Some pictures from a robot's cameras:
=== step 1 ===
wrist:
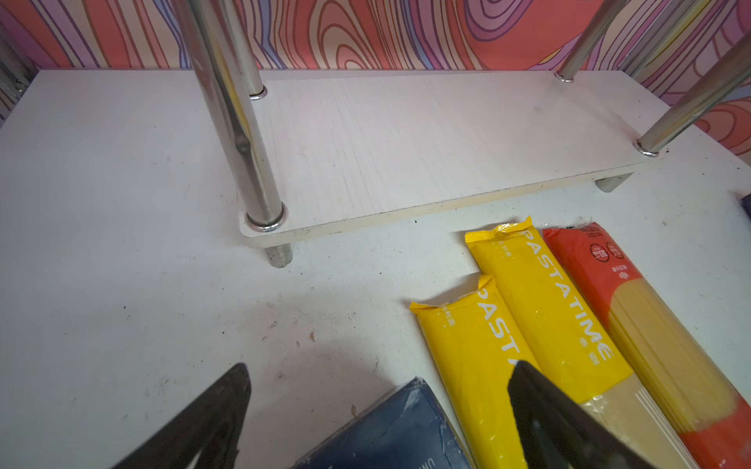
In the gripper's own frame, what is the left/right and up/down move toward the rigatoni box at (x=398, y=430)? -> 0.011 metres to the right, 0.061 metres down
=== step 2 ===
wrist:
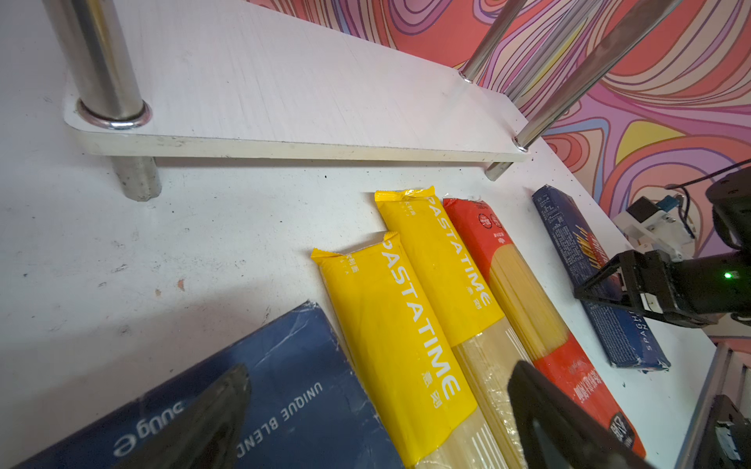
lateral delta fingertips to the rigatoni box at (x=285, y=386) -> 0.038 metres to the left
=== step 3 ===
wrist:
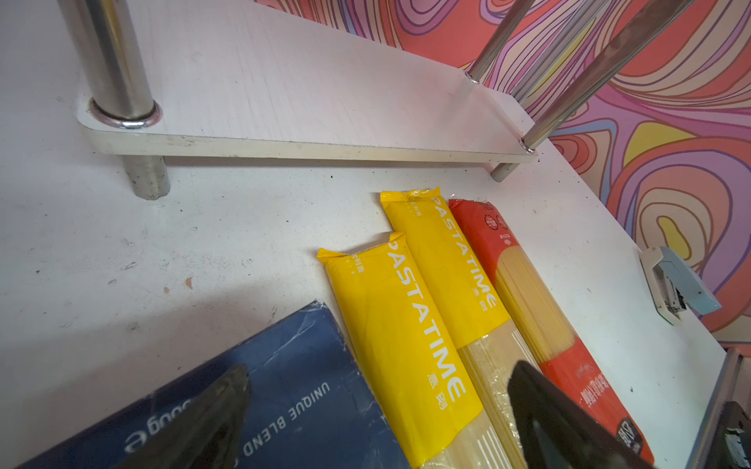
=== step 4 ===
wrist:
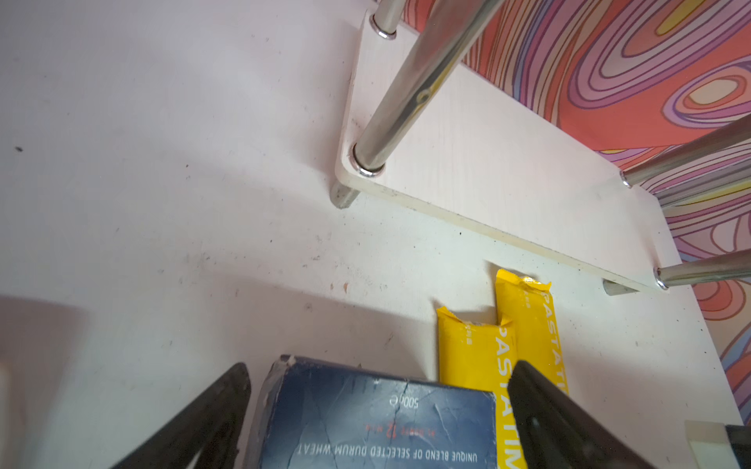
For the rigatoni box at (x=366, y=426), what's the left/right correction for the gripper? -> 0.005 metres to the left
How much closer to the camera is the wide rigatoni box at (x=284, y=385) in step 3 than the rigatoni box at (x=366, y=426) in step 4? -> 0.027 metres
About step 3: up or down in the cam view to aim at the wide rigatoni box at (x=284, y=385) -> Down
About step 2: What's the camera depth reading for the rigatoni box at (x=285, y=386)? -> Roughly 0.110 metres
